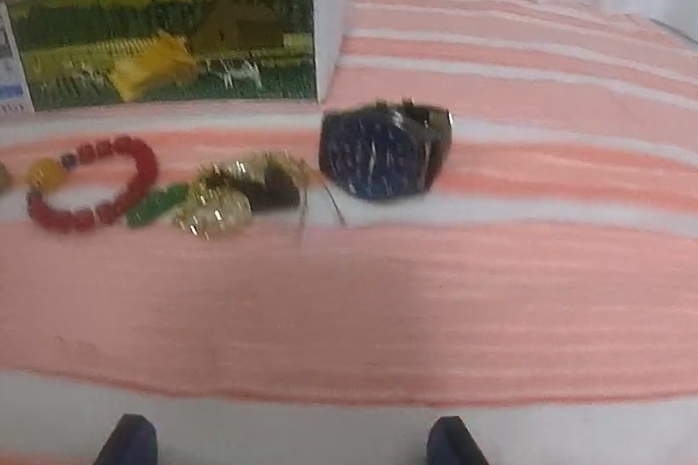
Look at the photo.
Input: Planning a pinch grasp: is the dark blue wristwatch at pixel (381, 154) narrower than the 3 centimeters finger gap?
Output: no
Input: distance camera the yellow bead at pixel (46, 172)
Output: ~22.0 centimeters
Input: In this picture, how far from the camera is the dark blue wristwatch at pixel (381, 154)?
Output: ~19.3 centimeters
